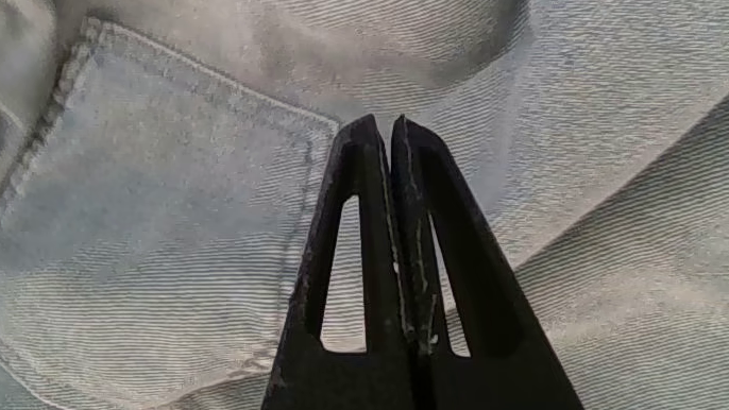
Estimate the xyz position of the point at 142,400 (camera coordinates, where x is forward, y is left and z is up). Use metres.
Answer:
(0.226, 0.073, -0.064)

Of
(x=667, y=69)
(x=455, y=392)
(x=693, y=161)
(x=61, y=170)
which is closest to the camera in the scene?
(x=455, y=392)

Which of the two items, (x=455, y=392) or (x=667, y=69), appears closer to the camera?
(x=455, y=392)

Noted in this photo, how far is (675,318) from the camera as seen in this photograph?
0.659ft

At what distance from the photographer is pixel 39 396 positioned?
0.239 m

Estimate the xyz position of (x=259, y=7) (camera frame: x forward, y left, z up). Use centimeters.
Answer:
(21.1, 3.3, 6.2)

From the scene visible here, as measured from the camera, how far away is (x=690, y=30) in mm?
130

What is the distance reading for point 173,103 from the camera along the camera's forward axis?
0.245 m

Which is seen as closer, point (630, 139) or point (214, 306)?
point (630, 139)

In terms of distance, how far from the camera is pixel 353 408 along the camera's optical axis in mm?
76

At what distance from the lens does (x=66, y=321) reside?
0.747ft

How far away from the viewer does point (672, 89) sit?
0.134 meters

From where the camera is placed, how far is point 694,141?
7.12 inches

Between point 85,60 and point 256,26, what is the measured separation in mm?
81

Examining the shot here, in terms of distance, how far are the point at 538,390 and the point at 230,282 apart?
14.8 cm

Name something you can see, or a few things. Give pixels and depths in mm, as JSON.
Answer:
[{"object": "back pocket", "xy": [149, 222], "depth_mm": 237}]

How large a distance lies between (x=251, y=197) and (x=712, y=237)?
137mm

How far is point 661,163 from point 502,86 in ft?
0.171
